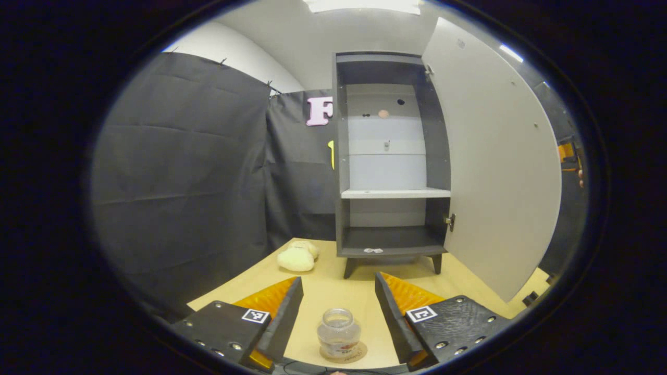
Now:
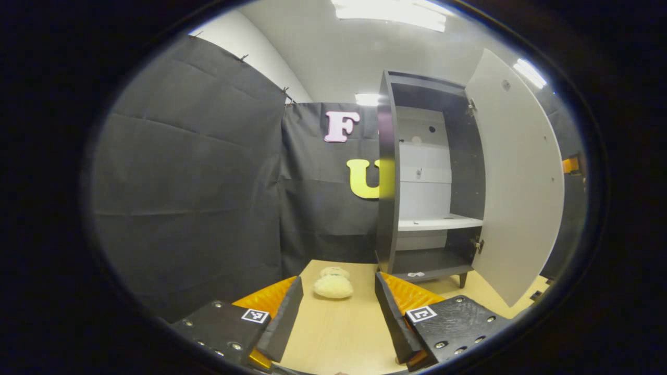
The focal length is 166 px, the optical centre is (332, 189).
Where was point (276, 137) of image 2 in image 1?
[261, 126]
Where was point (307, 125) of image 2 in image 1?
[290, 112]
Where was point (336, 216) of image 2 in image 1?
[319, 196]
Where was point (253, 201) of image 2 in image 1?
[240, 185]
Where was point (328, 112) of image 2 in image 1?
[309, 99]
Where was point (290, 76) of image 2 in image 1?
[278, 69]
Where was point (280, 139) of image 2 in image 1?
[264, 128]
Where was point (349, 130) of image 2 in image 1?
[330, 113]
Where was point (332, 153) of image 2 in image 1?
[314, 136]
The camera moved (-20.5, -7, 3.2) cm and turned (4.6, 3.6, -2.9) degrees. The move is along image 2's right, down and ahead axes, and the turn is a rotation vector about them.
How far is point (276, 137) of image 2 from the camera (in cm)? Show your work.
Match in image 1: (261, 126)
Lens distortion: too large to triangulate
Depth by eye ≈ 119.6 cm
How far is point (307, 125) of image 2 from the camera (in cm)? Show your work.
Match in image 1: (290, 112)
Lens distortion: too large to triangulate
Depth by eye ≈ 129.1 cm
